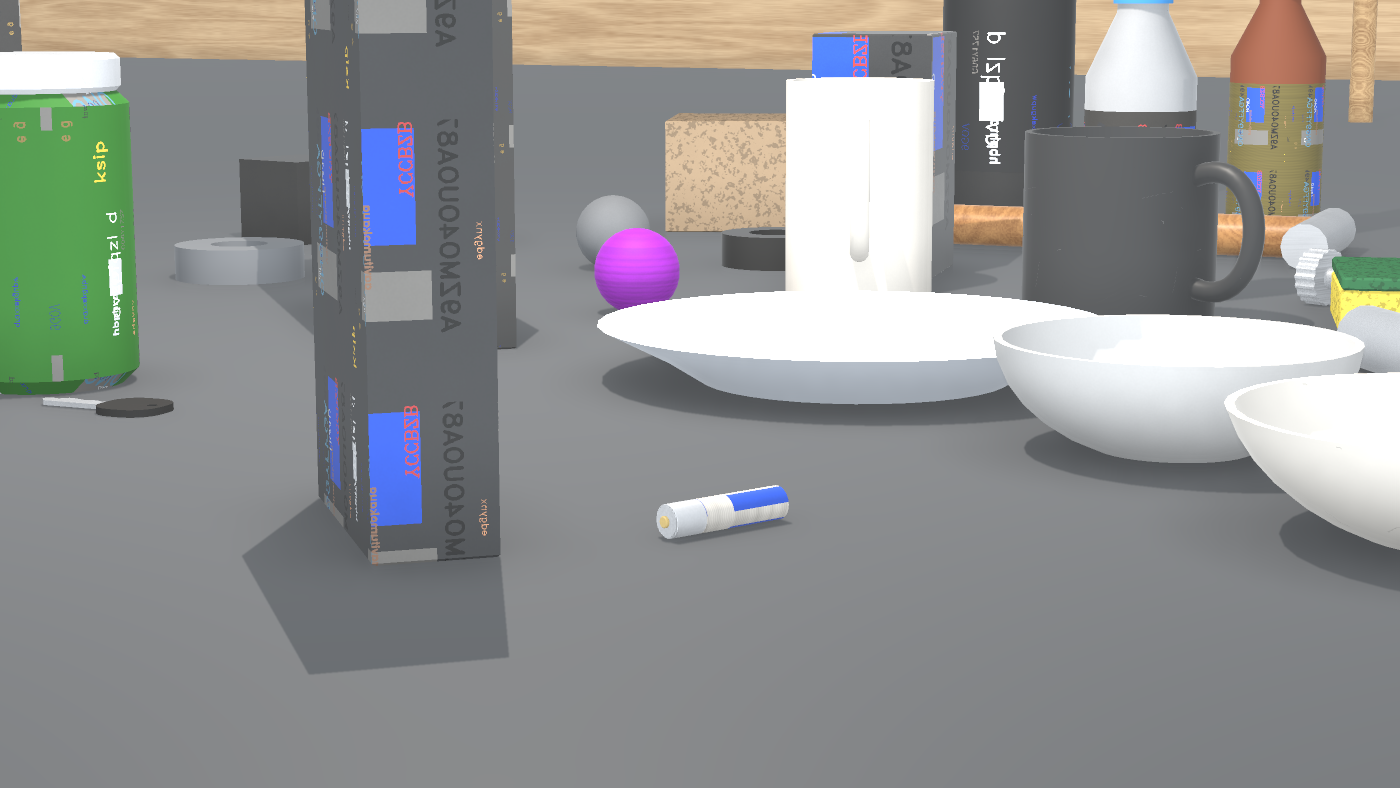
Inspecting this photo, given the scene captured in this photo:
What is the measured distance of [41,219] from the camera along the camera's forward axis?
0.96 meters

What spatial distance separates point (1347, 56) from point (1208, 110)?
1.10 meters

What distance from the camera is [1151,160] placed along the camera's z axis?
43.61 inches

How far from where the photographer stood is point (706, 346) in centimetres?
105.1

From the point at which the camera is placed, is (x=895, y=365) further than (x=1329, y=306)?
No

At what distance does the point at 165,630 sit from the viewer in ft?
2.04

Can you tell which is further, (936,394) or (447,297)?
(936,394)

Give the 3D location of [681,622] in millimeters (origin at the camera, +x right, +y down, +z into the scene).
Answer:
(-5, 59, 628)

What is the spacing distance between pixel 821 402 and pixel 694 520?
24.1cm

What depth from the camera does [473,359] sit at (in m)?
0.69

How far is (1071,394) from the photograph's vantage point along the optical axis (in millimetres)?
816

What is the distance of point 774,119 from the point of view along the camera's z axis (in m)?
1.62

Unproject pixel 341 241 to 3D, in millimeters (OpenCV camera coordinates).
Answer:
(-105, -45, 710)

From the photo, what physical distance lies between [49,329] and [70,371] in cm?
1.9

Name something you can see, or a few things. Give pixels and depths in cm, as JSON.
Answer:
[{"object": "box", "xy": [725, 171], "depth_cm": 160.6}, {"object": "mug", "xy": [1132, 220], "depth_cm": 111.2}]

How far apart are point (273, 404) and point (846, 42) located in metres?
0.49

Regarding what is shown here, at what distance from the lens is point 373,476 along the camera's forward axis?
2.245 ft
